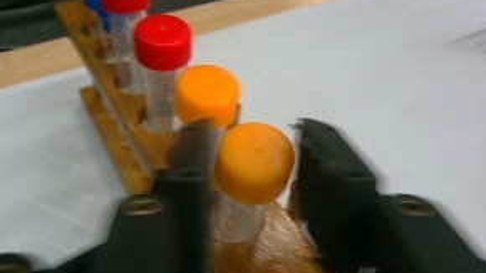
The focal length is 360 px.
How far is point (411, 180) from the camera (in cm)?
25.1
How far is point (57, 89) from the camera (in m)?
0.308
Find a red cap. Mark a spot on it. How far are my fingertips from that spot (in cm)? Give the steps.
Where the fingertips would meet: pixel (254, 158), depth ≈ 11.2 cm
Red cap: pixel (163, 32), depth ≈ 12.6 cm
Ahead = object depth − fingertip depth = 12.6 − 11.2 = 1.4 cm
Right of the fingertips ≈ -3.0 cm
Down from the fingertips ≈ -4.3 cm
Straight-line distance = √(ahead² + right² + down²) = √(1.4² + (-3.0)² + (-4.3)²) = 5.4 cm
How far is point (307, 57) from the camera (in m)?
0.356
